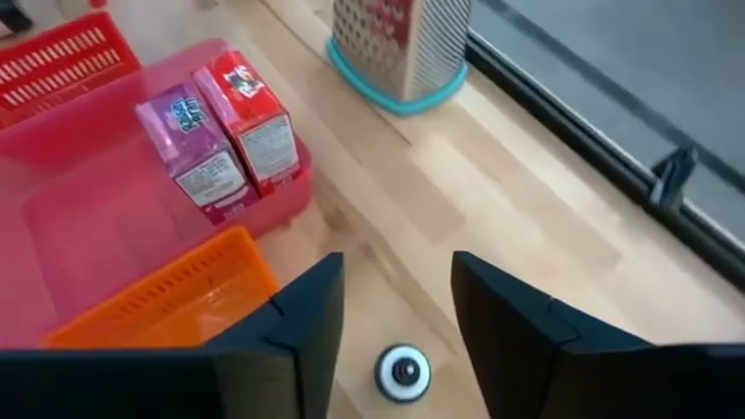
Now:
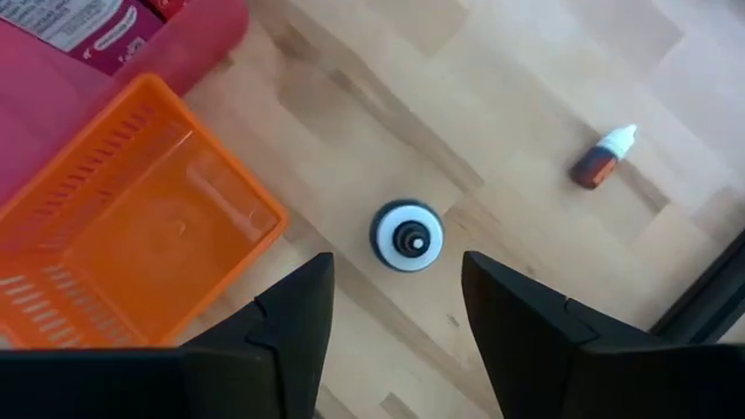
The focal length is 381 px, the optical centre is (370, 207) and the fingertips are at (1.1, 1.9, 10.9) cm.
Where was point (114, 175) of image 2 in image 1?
[184, 293]
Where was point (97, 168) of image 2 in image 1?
[176, 284]
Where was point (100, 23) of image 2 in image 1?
[226, 193]
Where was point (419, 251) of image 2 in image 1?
[412, 378]
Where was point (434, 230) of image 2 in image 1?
[423, 363]
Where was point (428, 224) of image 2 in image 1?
[419, 361]
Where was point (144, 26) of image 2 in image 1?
[248, 198]
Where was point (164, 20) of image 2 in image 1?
[260, 196]
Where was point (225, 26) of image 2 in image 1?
[294, 203]
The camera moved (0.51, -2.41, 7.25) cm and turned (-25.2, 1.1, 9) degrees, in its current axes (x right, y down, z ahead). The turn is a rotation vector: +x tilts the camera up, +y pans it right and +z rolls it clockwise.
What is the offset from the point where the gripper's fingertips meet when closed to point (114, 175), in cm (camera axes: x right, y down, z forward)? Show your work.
Same point in image 1: (184, 293)
Lens distortion: small
Corrected for the turn = (184, 293) rotated by (25.2, -1.1, -9) degrees = (181, 152)
Disparity in x = 181 - 114 = 67 px
Pixels from centre = 181 - 370 = -189 px
Depth = (focal length × move right - pixels from centre × move ahead) / disparity = (381 × 0.51 - (-189) × 7.25) / 67 = (194.31 - (-1370.25)) / 67 = 1564.56 / 67 = 23.4 cm
Right of the camera ≈ -15.9 cm
Down from the camera ≈ -2.0 cm
Offset = (right, down, depth) - fingertips = (-15.9, -2.0, 23.4) - (1.1, 1.9, 10.9) = (-17.0, -3.9, 12.5) cm
Is that point where the fingertips would close? no
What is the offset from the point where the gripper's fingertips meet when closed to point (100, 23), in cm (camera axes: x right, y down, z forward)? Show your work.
Same point in image 1: (226, 193)
Lens distortion: small
Corrected for the turn = (226, 193) rotated by (25.2, -1.1, -9) degrees = (186, 38)
Disparity in x = 186 - 100 = 86 px
Pixels from centre = 186 - 370 = -184 px
Depth = (focal length × move right - pixels from centre × move ahead) / disparity = (381 × 0.51 - (-184) × 7.25) / 86 = (194.31 - (-1334)) / 86 = 1528.31 / 86 = 17.8 cm
Right of the camera ≈ -12.8 cm
Down from the camera ≈ -8.7 cm
Offset = (right, down, depth) - fingertips = (-12.8, -8.7, 17.8) - (1.1, 1.9, 10.9) = (-13.9, -10.6, 6.9) cm
Is that point where the fingertips would close? no
